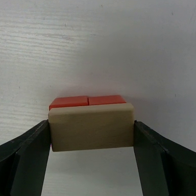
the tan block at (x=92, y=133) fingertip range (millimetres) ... 8
